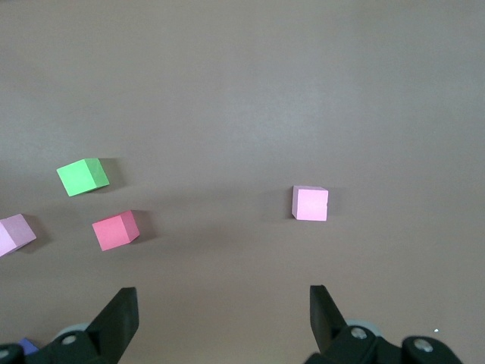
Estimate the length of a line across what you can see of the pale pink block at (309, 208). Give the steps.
Actual size ≈ 6.6 cm
Opposite edges: (309, 220), (310, 187)
Size in pixels = sqrt((310 - 309)^2 + (220 - 187)^2) = 33 px
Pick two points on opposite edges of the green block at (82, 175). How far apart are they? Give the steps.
Actual size ≈ 6.0 cm
Opposite edges: (77, 162), (88, 191)
Size in pixels = sqrt((88 - 77)^2 + (191 - 162)^2) = 31 px
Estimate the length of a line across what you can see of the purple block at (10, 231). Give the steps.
Actual size ≈ 6.3 cm
Opposite edges: (4, 219), (18, 247)
Size in pixels = sqrt((18 - 4)^2 + (247 - 219)^2) = 31 px
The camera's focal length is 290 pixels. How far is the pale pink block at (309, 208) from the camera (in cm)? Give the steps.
Distance = focal length * actual size / size in pixels = 290 * 6.6 / 33 = 58.0 cm
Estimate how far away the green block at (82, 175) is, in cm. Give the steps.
Distance = focal length * actual size / size in pixels = 290 * 6.0 / 31 = 56.1 cm
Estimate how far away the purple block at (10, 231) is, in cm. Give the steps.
Distance = focal length * actual size / size in pixels = 290 * 6.3 / 31 = 58.9 cm
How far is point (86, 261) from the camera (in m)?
0.65
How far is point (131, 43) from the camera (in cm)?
59.3
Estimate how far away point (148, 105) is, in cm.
60.9
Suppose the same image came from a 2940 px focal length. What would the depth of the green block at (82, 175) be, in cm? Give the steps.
Distance = focal length * actual size / size in pixels = 2940 * 6.0 / 31 = 569.0 cm
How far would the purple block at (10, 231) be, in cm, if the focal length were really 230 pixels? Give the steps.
Distance = focal length * actual size / size in pixels = 230 * 6.3 / 31 = 46.7 cm
